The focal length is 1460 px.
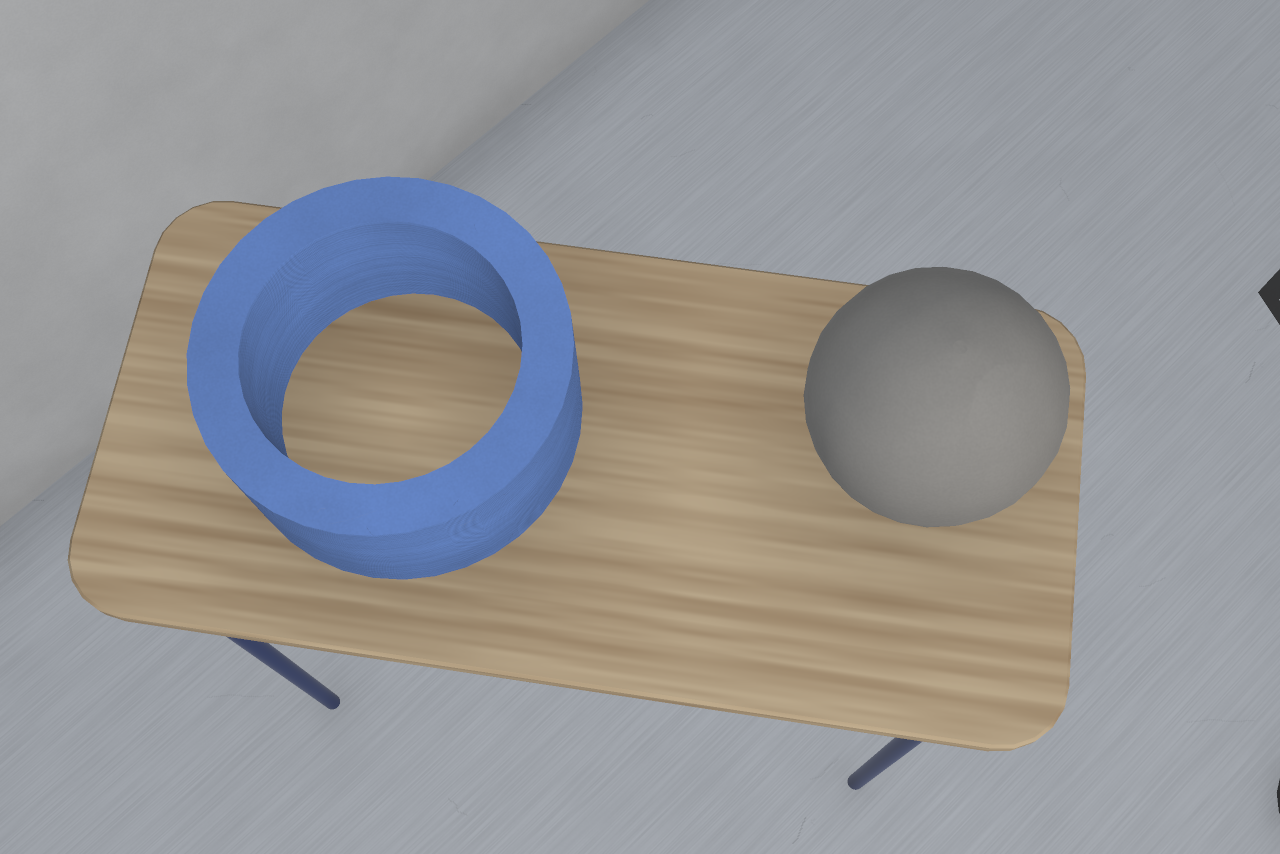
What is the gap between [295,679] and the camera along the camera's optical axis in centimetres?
56.9

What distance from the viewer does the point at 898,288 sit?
1.242ft

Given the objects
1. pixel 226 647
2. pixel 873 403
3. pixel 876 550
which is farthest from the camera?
pixel 226 647

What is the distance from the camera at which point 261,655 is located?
52.1cm

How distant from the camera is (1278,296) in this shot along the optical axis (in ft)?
1.984

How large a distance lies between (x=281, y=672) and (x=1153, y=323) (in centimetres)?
43.2

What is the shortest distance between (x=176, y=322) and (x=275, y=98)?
0.175 metres

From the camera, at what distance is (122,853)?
0.621m

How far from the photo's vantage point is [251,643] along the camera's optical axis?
0.504m

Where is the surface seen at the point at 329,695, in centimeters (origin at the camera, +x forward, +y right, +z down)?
(62.1, -13.2, 11.4)

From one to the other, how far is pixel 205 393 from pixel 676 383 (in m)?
0.136

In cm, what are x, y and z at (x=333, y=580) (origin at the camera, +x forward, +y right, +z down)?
(41.7, -8.8, 4.4)

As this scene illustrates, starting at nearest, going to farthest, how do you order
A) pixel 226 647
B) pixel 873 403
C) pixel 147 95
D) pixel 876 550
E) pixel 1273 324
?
pixel 873 403 → pixel 876 550 → pixel 147 95 → pixel 226 647 → pixel 1273 324

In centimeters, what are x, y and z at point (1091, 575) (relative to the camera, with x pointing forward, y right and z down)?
(65.7, 20.3, 6.7)

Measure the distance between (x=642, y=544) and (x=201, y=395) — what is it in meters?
0.129

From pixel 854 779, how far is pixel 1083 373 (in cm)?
24.0

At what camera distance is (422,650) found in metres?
0.410

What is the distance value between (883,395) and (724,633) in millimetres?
88

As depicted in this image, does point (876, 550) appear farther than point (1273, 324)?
No

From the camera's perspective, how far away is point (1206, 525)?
664 millimetres

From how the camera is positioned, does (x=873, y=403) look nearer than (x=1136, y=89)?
Yes

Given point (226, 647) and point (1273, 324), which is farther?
point (1273, 324)

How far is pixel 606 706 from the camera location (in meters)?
0.640
